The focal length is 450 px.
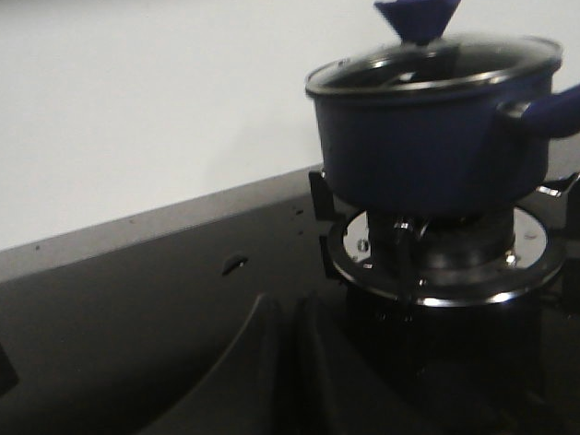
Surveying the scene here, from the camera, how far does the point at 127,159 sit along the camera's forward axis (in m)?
0.526

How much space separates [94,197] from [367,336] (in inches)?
14.89

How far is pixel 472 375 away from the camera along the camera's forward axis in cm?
24.9

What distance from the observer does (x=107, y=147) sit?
51.4 centimetres

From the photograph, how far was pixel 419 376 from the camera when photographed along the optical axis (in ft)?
0.834

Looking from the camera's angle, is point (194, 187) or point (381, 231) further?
point (194, 187)

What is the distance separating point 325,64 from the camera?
0.563 meters

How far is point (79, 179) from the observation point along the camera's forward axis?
1.693 ft

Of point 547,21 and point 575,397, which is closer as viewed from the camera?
point 575,397

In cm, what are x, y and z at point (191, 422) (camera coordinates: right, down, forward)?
(-1.3, 2.7, 6.3)

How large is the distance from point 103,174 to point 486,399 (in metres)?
0.448

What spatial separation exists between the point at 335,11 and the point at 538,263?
0.385m

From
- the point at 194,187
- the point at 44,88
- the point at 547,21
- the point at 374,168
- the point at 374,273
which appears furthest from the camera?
the point at 547,21

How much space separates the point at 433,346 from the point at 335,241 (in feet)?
0.444

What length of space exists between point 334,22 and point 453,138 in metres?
0.357

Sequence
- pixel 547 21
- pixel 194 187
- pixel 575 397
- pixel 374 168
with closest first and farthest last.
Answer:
pixel 575 397 < pixel 374 168 < pixel 194 187 < pixel 547 21

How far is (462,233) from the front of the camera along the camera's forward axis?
1.005 feet

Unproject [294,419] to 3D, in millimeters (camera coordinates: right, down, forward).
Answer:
(1, 45, 104)

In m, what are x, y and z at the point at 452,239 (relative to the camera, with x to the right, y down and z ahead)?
(0.109, 0.014, 0.307)

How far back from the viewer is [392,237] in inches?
12.99

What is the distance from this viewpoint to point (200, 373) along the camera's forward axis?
28.8 centimetres

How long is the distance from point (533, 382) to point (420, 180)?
0.394ft

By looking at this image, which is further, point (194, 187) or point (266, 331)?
point (194, 187)
